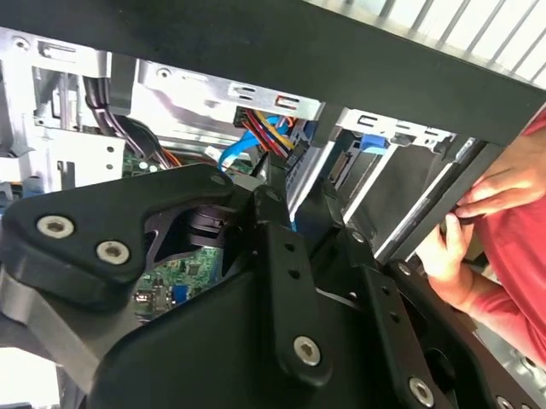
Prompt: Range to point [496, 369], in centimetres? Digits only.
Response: 9.1

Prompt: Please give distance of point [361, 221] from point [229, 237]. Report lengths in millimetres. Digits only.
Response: 237

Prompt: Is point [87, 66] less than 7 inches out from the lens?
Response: yes

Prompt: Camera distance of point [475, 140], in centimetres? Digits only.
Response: 21.0

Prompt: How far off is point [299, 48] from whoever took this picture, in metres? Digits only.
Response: 0.138

